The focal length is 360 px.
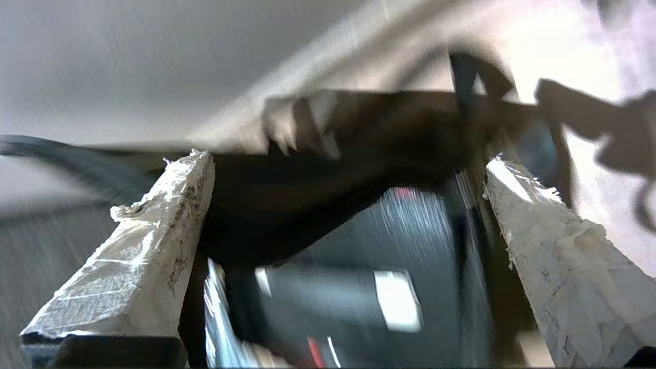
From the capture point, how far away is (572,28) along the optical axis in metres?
0.298

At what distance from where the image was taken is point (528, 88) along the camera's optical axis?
1.070 feet

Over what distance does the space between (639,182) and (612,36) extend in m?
0.119

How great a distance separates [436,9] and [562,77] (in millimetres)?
125

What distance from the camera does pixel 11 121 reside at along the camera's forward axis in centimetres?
28.7

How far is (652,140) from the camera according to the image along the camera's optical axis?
28.0 cm

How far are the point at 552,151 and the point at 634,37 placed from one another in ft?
0.334

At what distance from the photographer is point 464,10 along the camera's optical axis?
0.330m

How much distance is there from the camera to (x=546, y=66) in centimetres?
31.5

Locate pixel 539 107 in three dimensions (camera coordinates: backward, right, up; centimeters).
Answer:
(-32.4, 19.1, 7.0)

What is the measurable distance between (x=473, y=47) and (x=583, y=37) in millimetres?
87

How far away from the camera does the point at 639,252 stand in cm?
29.9

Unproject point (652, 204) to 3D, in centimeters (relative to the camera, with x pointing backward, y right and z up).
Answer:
(-28.6, 26.1, -1.6)

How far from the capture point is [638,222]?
29.3 cm

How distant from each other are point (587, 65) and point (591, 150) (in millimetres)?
71

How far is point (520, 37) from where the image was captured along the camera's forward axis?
0.323 metres

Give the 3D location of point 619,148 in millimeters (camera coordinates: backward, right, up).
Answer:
(-294, 240, 29)
